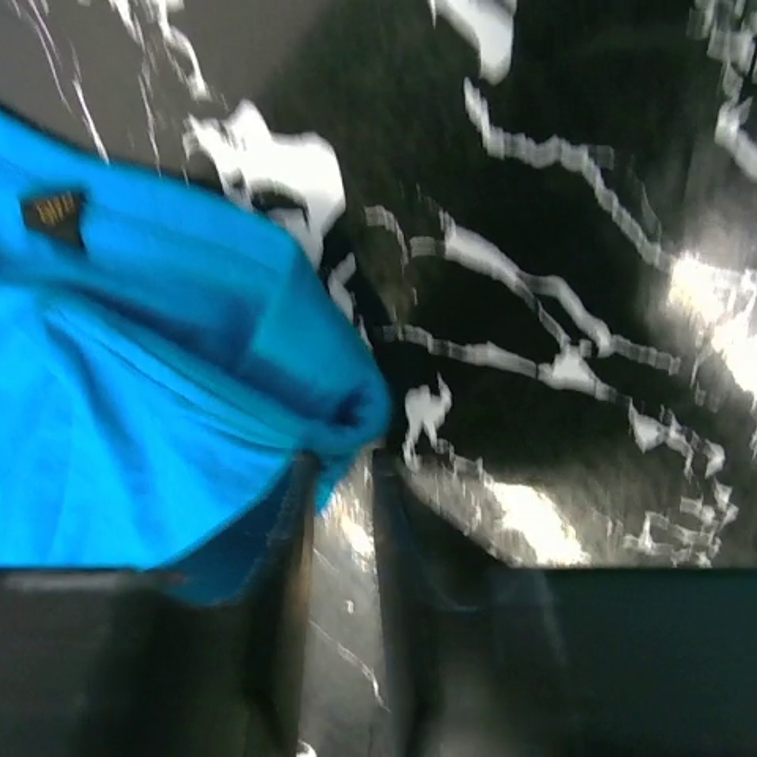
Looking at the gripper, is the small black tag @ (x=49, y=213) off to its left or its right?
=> left
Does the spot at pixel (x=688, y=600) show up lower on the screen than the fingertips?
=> yes
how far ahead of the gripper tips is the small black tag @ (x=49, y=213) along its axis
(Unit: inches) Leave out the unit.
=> 2.0
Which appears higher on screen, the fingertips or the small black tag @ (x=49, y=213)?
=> the small black tag @ (x=49, y=213)
